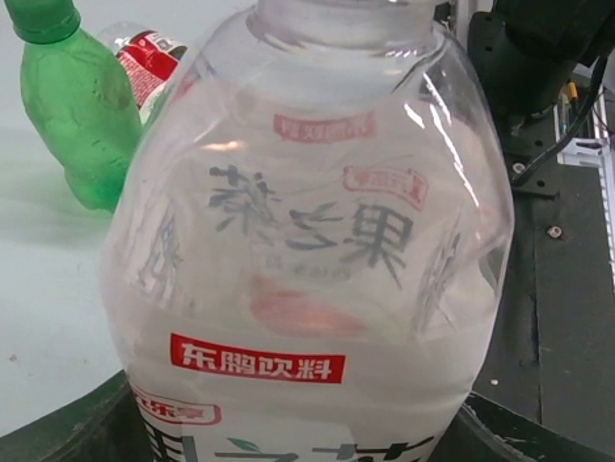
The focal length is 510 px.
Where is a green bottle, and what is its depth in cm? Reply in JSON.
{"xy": [79, 101], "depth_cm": 27.7}
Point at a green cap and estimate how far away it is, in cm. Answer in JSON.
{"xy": [43, 13], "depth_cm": 24.2}
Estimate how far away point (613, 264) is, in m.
0.372
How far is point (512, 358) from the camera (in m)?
0.340
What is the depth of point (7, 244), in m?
0.364
